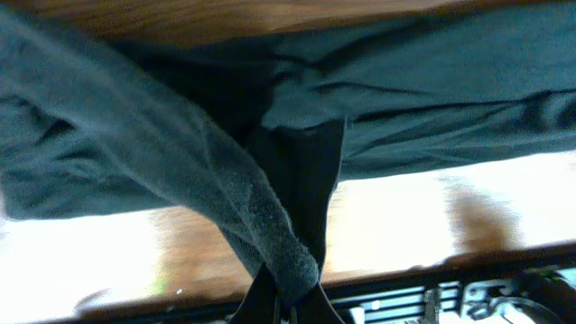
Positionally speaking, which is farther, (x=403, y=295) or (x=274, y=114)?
(x=403, y=295)

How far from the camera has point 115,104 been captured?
236 millimetres

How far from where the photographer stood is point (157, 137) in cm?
22.7

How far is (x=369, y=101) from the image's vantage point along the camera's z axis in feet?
0.907

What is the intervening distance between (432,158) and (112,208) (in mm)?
337

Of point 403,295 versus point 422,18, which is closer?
point 422,18

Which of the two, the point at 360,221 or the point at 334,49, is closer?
the point at 334,49

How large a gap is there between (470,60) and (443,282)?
269 millimetres

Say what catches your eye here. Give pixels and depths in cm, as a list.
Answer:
- trousers (433, 81): 27.7 cm

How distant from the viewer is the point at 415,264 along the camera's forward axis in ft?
1.230

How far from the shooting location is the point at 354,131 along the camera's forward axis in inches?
11.22

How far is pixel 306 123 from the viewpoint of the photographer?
281mm

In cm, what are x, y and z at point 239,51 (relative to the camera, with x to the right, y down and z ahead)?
(-4.3, -9.7, 25.8)

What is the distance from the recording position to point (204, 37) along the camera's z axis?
0.252 meters

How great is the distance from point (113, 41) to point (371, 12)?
22.4 cm

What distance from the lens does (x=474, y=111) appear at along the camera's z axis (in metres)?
0.293

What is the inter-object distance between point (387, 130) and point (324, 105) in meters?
0.069

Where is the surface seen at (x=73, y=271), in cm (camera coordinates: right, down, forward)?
(-24.7, 12.6, 33.5)
